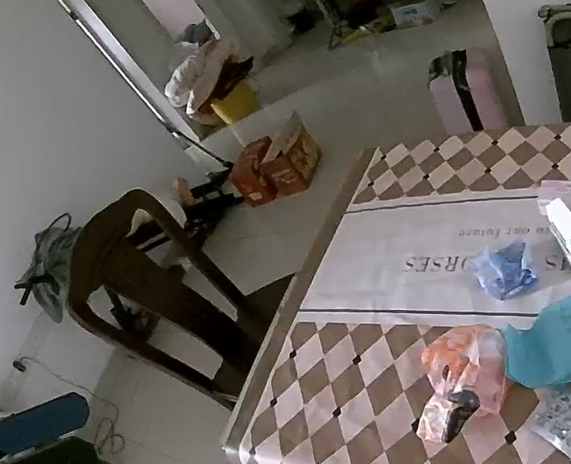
### does the camera sit more than 4 m from the point at (53, 6)
Write 1 for yes and 0 for no.
0

### What depth does the camera see the point at (507, 95) at?
The depth is 1.65 m.

### From this vantage point, how far off is the point at (132, 418)?
2.14 m or so.

### is the point at (191, 201) nearer to camera compared to the point at (213, 390)
Write 1 for yes and 0 for no.
0

### How far is the point at (181, 40) from me, looking through this camera?
It's 4.05 m away.

